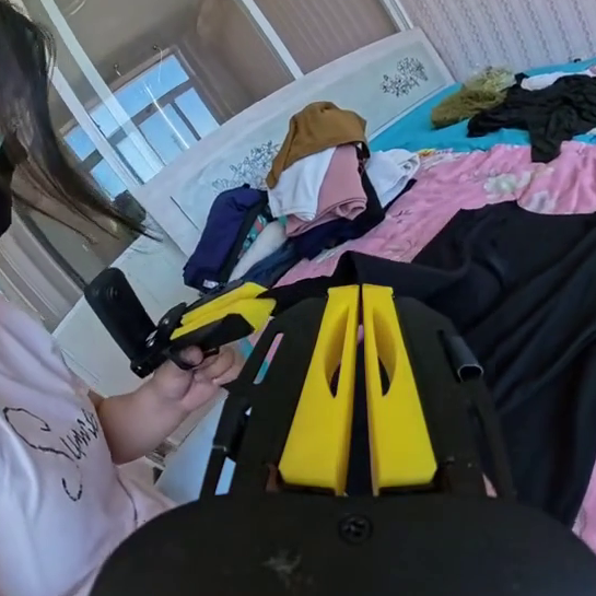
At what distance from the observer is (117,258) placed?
187.1 cm

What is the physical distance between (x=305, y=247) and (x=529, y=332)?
2.890ft

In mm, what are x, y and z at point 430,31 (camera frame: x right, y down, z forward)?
(1074, -2387, 1934)

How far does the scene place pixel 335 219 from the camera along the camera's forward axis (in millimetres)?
1089

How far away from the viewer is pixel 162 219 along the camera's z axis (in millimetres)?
1751

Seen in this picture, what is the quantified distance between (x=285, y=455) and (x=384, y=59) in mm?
2754

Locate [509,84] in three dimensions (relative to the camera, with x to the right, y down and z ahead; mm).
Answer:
(1180, -1255, 1243)

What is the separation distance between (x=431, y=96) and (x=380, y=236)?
6.603 feet

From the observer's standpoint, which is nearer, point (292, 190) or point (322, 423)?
point (322, 423)

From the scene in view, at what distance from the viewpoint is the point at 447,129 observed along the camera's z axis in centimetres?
143.3

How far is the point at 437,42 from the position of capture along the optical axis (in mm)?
1973

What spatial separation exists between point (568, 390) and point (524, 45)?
262.8cm

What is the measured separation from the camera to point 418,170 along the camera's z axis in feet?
4.069

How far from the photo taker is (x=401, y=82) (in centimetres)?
202.5

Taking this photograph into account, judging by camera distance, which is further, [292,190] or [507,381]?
[292,190]

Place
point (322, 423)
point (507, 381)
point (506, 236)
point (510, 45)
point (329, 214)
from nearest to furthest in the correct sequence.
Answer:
point (322, 423) → point (507, 381) → point (506, 236) → point (329, 214) → point (510, 45)

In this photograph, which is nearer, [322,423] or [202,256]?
[322,423]

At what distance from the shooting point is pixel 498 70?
4.171 ft

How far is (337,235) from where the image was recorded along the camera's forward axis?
3.765 ft

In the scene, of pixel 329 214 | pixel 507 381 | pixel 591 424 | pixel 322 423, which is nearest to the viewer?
pixel 322 423

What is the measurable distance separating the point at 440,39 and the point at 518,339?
115.00 inches

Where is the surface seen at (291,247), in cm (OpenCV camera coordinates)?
(-3.0, -21.0, 128.8)

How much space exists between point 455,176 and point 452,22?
2084mm
